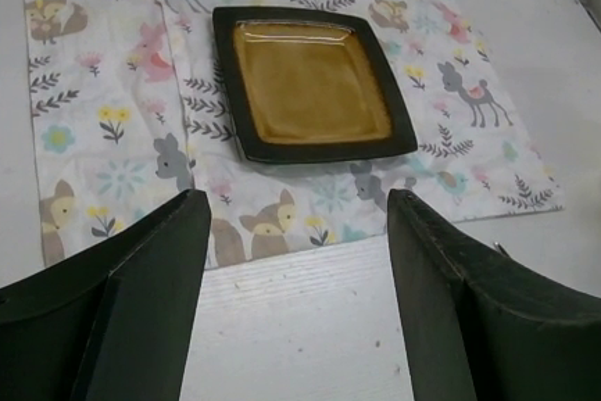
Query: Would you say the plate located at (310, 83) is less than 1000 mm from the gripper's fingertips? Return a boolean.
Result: True
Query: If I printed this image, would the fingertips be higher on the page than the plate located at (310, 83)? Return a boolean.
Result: False
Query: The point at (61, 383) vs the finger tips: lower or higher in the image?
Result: Lower
